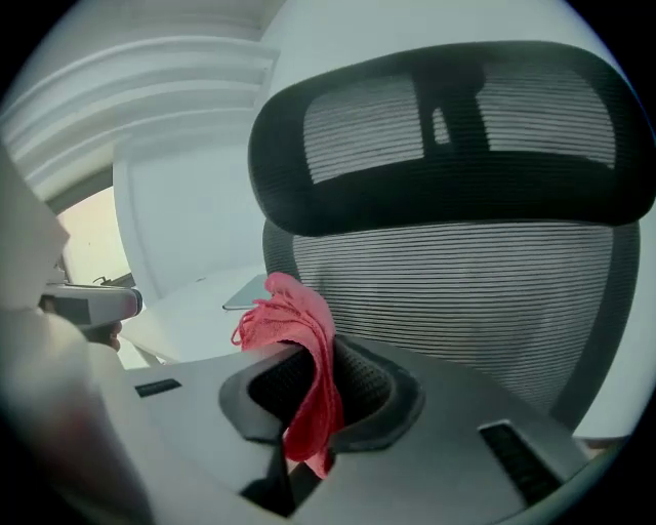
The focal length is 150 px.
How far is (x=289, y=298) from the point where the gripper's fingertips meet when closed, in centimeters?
3.3

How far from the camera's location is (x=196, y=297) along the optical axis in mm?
499

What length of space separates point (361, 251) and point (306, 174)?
3.63 inches

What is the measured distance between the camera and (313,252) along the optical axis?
0.20 meters

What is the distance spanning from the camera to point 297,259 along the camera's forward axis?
21.6cm

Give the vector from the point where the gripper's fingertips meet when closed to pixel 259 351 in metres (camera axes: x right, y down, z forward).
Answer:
(-0.031, -0.001, -0.030)

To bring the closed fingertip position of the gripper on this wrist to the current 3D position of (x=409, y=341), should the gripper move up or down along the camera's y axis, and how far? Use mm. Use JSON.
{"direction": "down", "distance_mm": 34}

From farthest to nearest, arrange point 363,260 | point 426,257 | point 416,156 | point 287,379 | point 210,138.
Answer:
point 210,138, point 363,260, point 426,257, point 416,156, point 287,379

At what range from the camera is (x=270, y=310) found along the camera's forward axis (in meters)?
0.12

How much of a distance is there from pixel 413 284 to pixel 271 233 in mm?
200

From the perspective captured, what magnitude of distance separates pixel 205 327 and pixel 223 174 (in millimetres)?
1025

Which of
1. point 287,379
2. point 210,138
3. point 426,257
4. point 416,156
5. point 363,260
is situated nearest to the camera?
point 287,379

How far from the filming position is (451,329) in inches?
4.72

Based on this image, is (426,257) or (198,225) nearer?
(426,257)

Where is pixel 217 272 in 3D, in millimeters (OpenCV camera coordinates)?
(-722, 80, 898)

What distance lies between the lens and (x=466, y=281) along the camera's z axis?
11.0 cm

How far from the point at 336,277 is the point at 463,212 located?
0.14 meters

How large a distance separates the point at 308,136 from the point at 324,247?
11.8 cm

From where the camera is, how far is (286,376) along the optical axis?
0.07m

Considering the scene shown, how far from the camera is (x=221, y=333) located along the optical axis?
27.8 centimetres

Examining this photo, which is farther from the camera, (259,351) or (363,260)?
(363,260)

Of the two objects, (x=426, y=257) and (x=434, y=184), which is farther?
(x=426, y=257)

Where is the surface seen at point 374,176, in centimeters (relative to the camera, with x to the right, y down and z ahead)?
(3.6, -6.4, 10.8)

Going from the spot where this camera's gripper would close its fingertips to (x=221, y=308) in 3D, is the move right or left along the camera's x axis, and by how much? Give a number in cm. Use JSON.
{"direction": "left", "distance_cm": 29.6}

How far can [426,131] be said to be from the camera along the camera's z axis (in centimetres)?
8.4

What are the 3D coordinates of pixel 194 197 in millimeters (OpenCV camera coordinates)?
(-849, -401, 769)

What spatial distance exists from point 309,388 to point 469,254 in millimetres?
167
